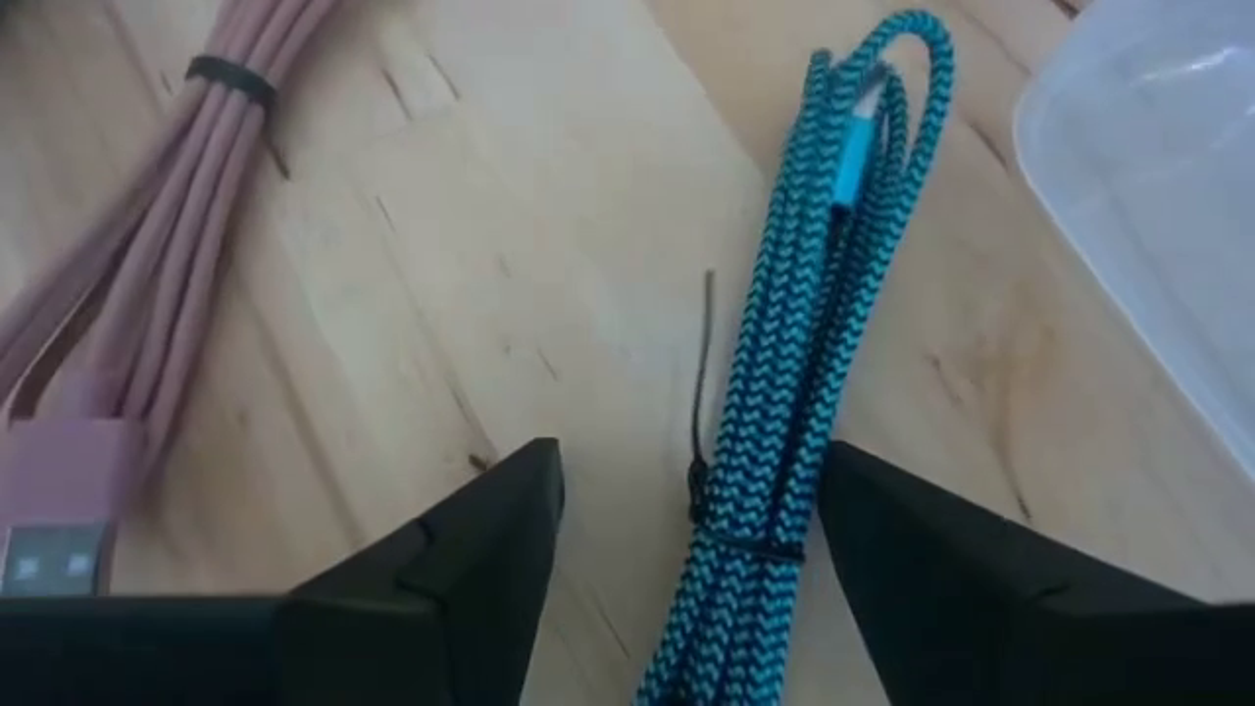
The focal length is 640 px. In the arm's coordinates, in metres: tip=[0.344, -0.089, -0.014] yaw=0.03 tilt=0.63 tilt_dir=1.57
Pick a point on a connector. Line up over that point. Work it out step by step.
Connector: at (71, 457)
Where the gripper would land: (690, 466)
Gap right in the image ~ -0.096 m
Gap up in the image ~ 0.000 m
Image right, in the arm's axes = (cos(yaw), sin(yaw)) = (cos(0.03), sin(0.03)) = (1.000, 0.030)
Image up, in the arm's axes = (-sin(yaw), cos(yaw)) = (-0.030, 1.000)
Move = gap right * image right + gap up * image up = -0.096 * (1.000, 0.030) + 0.000 * (-0.030, 1.000) = (-0.096, -0.003) m
Goal = tip + move = (0.344, -0.089) + (-0.096, -0.003) = (0.248, -0.092) m
Distance to move = sqrt((-0.096)**2 + (-0.003)**2) = 0.096 m
Lined up before the move (within 0.02 m)? 0.096 >= 0.02, so no
